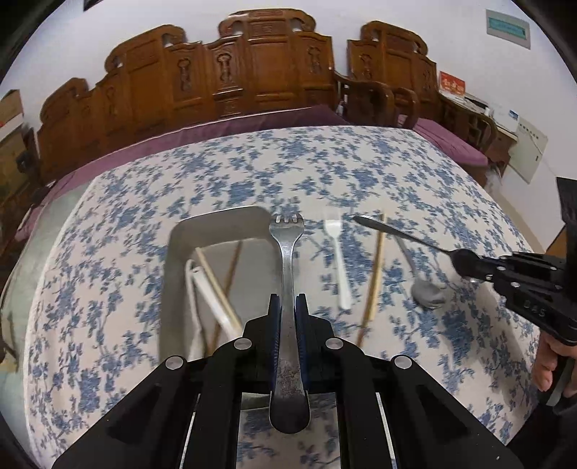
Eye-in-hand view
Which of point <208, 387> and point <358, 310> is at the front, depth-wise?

point <208, 387>

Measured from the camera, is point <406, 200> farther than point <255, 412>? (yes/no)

yes

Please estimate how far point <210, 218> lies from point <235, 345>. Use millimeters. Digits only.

202

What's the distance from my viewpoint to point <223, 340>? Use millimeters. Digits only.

203

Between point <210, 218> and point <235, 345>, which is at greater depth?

point <210, 218>

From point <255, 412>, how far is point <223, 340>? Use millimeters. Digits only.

81

